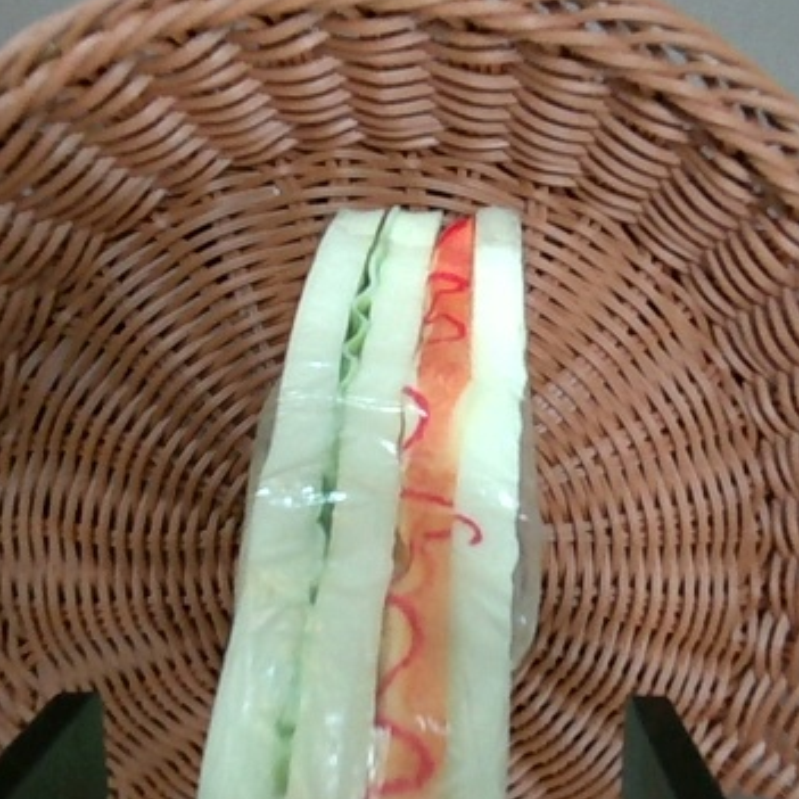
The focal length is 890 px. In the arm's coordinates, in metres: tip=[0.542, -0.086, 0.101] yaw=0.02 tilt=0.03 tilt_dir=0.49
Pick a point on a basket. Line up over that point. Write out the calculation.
Basket: at (23, 367)
Where the gripper would land: (371, 708)
Offset right in the image ~ -0.096 m
Offset up in the image ~ 0.057 m
Image right, in the arm's axes = (cos(yaw), sin(yaw)) = (cos(0.02), sin(0.02)) = (1.000, 0.020)
Image up, in the arm's axes = (-sin(yaw), cos(yaw)) = (-0.020, 1.000)
Move = offset right * image right + offset up * image up = -0.096 * (1.000, 0.020) + 0.057 * (-0.020, 1.000) = (-0.097, 0.055) m
New position = tip + move = (0.542, -0.086) + (-0.097, 0.055) = (0.445, -0.031) m
Distance to move = sqrt((-0.097)**2 + 0.055**2) = 0.112 m
Already lined up (within 0.02 m)? 0.112 >= 0.02, so no
